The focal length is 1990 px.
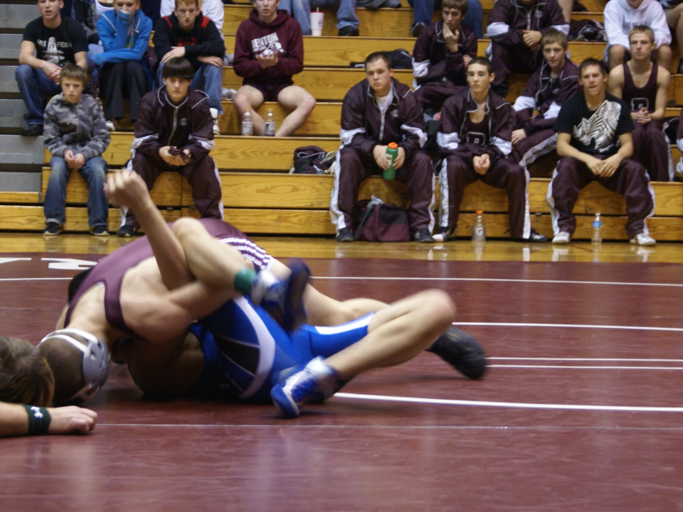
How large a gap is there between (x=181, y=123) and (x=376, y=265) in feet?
12.4

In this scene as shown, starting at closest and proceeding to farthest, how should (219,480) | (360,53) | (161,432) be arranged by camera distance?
(219,480) → (161,432) → (360,53)

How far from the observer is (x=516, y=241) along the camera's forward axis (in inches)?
614

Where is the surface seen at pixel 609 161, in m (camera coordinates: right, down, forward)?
(2.06, -0.73, 15.28)

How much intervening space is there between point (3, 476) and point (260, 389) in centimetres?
147

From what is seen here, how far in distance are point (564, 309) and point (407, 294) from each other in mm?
760

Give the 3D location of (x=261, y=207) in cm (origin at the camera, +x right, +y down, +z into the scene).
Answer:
(-63, -38, 1555)

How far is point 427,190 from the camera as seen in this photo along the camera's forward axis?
1519 centimetres

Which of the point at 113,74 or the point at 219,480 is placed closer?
the point at 219,480

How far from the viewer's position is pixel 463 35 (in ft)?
54.7

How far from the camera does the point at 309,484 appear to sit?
413 cm

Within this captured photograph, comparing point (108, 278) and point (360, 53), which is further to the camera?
point (360, 53)

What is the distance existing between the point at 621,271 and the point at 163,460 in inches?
294

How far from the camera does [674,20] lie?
1827cm

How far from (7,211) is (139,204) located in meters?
10.6

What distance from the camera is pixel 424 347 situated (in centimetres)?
572

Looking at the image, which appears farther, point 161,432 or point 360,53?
point 360,53

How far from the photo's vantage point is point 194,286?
5.27 m

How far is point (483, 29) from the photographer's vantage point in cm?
1917

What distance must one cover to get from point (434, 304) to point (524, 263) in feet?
22.4

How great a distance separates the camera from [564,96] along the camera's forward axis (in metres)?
16.3

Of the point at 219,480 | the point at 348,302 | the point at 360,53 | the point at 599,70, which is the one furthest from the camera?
the point at 360,53

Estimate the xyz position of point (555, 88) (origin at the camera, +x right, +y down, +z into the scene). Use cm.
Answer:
(177, -138, 1639)
